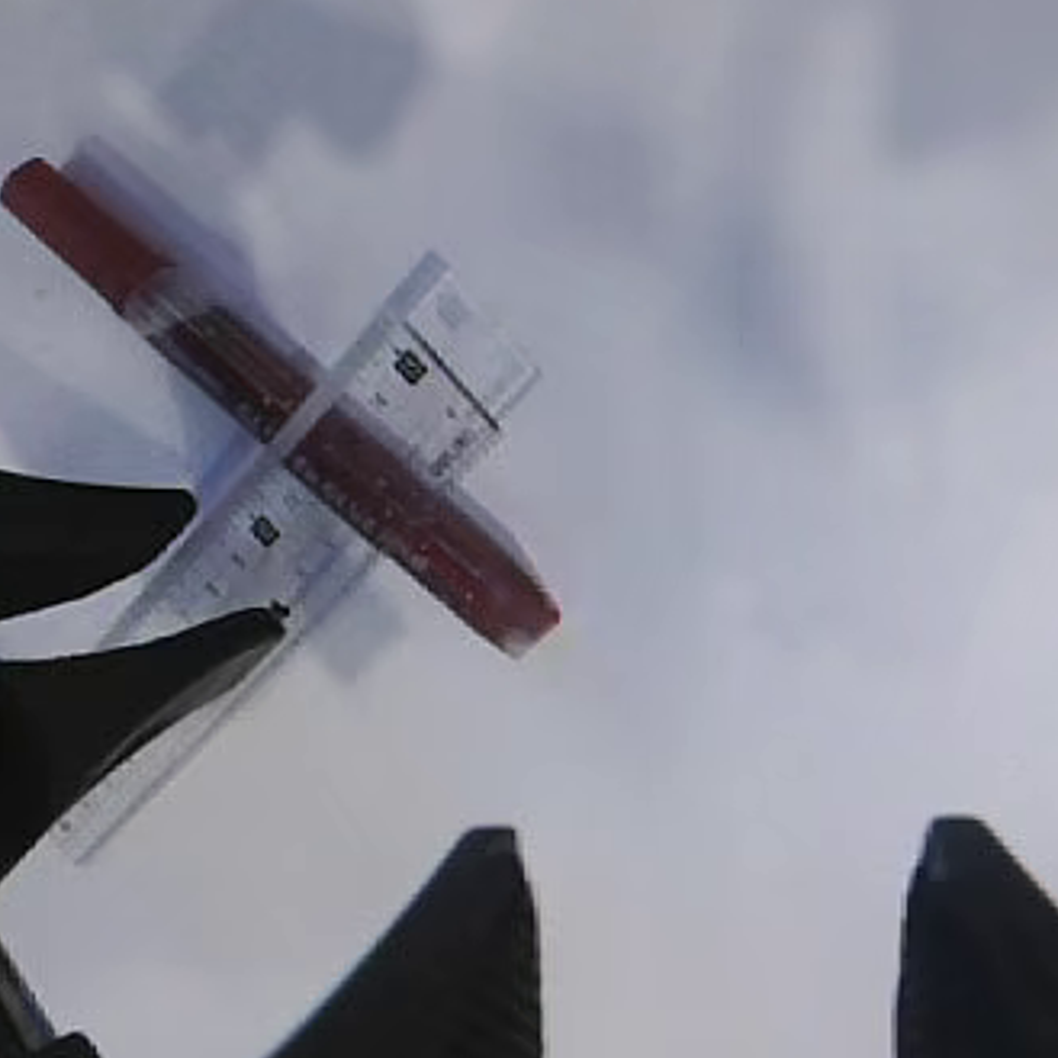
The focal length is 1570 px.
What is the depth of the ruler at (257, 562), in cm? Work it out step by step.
Physical span ≈ 3.1 cm
Endpoints: (203, 511), (320, 622)
Apparent span = sqrt((320 - 203)^2 + (622 - 511)^2) = 161 px
Depth = focal length * physical span / apparent span = 1570 * 3.1 / 161 = 30.2 cm
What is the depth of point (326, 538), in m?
0.297
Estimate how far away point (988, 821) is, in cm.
28.0
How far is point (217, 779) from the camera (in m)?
0.333
